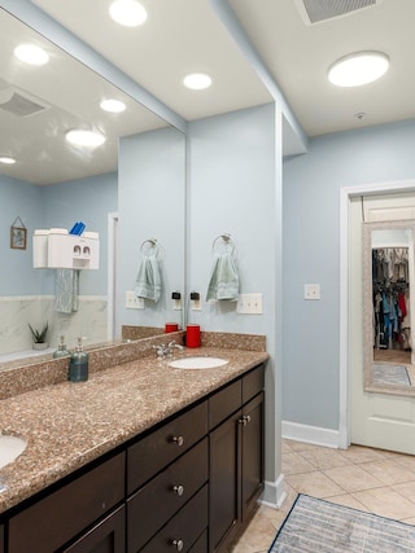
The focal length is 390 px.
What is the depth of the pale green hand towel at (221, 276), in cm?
236.9
